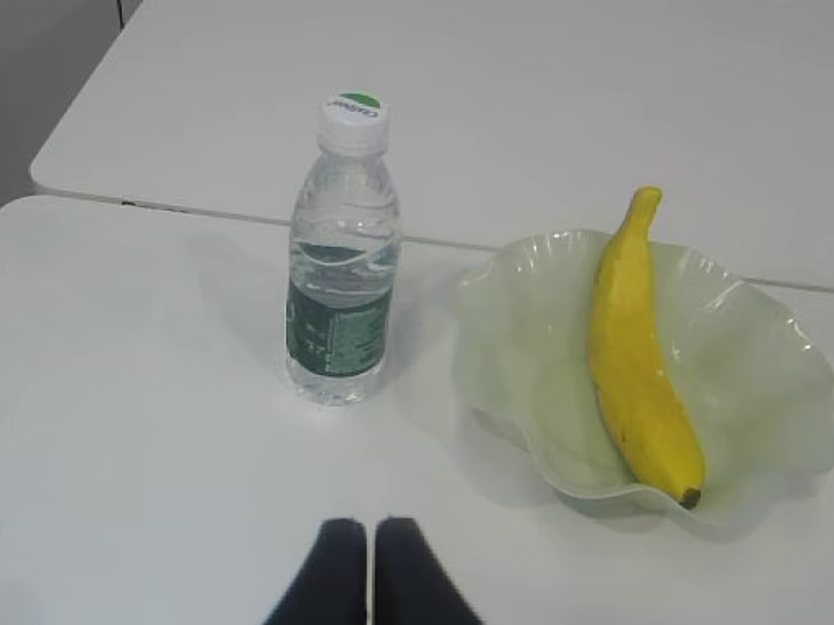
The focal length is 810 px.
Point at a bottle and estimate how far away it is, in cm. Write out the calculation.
Location: (344, 244)
Endpoints: (289, 246), (398, 250)
Span in pixels = √((398 - 289)² + (250 - 246)²) = 109 px
Physical span ≈ 5.4 cm
Depth = focal length × physical span / span in pixels = 810 × 5.4 / 109 = 40.1 cm
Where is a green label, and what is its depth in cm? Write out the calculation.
Location: (338, 342)
Endpoints: (287, 329), (385, 335)
Span in pixels = √((385 - 287)² + (335 - 329)²) = 98 px
Physical span ≈ 5.4 cm
Depth = focal length × physical span / span in pixels = 810 × 5.4 / 98 = 44.6 cm
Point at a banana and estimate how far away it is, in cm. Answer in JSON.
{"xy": [644, 415], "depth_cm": 43.4}
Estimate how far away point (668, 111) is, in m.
0.76
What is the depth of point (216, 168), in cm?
63.7
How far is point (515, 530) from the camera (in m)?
0.42
